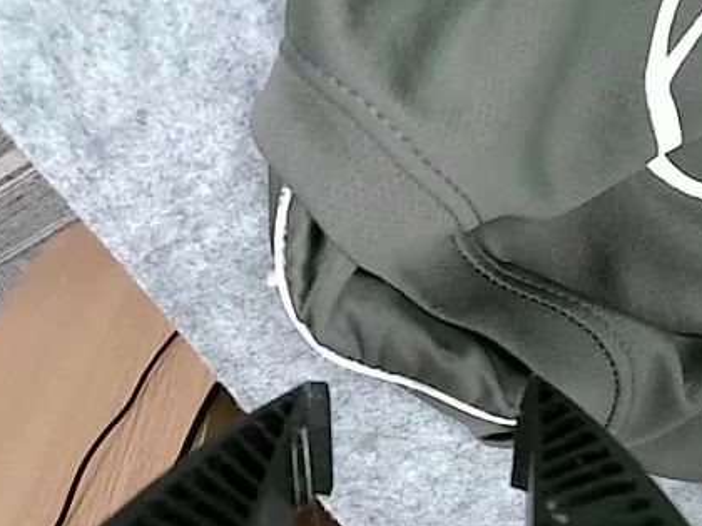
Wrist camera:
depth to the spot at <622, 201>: 7 inches.
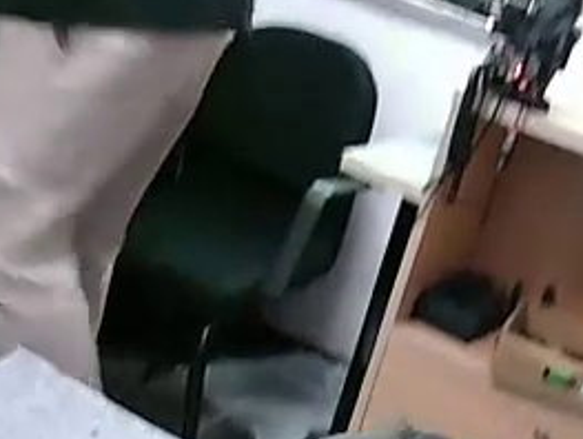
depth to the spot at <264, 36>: 88 inches.
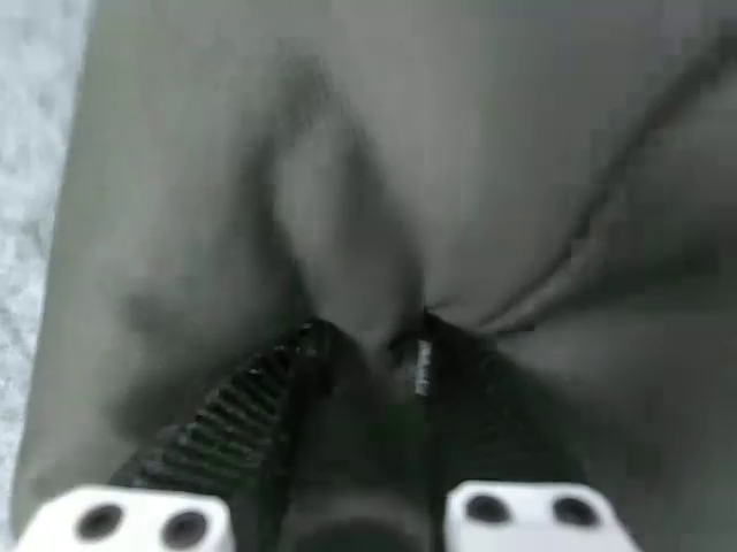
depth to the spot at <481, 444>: 4 inches.
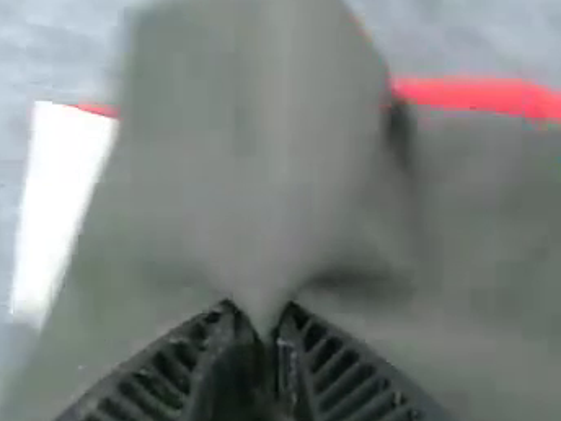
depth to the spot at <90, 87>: 10 inches.
